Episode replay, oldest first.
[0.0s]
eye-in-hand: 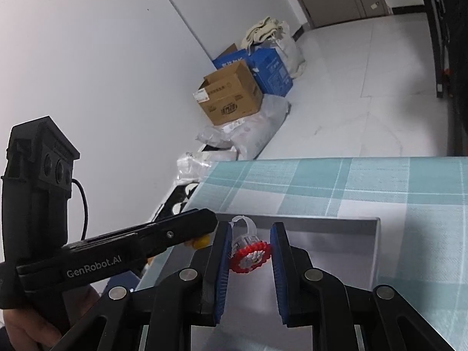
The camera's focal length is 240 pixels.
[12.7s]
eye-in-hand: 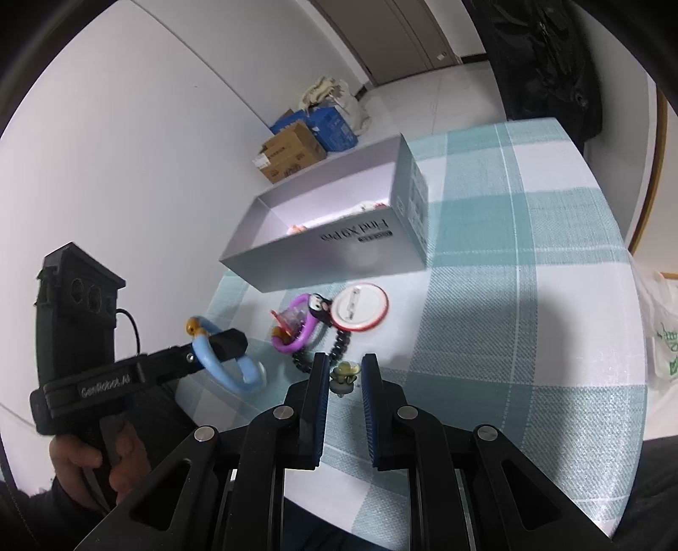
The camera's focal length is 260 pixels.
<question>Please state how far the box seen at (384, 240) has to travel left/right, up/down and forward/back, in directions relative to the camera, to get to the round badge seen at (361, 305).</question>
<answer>14 mm left / 42 mm down / 28 mm forward</answer>
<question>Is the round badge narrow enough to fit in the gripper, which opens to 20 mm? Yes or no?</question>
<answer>no</answer>
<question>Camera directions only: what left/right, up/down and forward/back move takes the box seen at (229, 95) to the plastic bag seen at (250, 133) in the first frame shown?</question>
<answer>98 mm right / 182 mm down / 14 mm back</answer>
